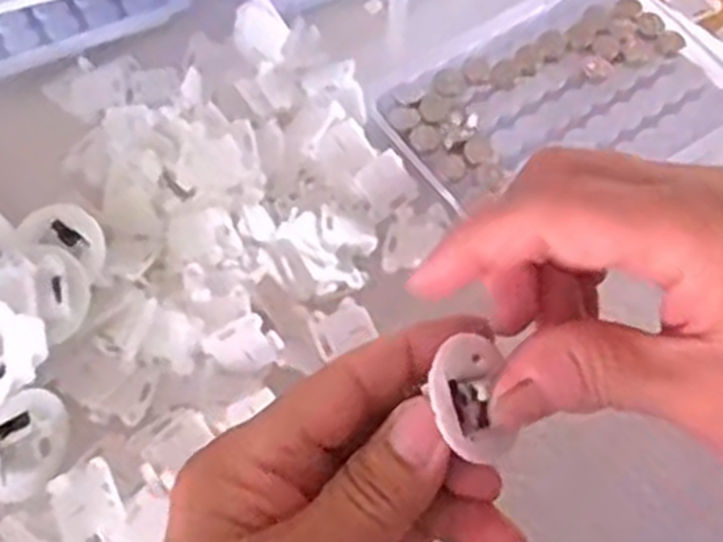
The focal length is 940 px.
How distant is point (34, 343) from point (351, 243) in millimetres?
106

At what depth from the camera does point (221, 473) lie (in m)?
0.232

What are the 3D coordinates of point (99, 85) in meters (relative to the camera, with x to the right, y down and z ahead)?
(-0.099, -0.070, 0.365)

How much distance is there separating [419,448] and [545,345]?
0.041 meters

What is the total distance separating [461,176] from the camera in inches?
13.36

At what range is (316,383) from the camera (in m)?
0.241

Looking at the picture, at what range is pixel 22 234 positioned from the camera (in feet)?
1.033

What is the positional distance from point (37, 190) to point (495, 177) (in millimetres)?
162

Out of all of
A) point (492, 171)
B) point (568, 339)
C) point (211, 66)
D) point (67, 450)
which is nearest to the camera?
point (568, 339)

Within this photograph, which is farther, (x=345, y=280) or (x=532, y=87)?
(x=532, y=87)

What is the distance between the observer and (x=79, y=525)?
287 millimetres

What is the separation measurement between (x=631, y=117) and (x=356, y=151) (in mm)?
108

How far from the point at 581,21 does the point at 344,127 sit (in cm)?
10.7

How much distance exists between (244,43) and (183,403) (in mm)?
142

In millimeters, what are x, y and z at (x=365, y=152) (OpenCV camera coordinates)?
(1, -43, 342)

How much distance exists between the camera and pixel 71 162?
351mm

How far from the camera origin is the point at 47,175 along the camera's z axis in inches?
13.70

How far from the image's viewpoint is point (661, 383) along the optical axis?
219 millimetres

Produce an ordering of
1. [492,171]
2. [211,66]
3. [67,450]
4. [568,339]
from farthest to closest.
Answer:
[211,66]
[492,171]
[67,450]
[568,339]

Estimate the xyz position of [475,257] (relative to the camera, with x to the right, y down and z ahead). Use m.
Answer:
(0.028, -0.003, 0.229)

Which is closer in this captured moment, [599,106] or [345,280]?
[345,280]

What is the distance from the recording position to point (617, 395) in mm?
225
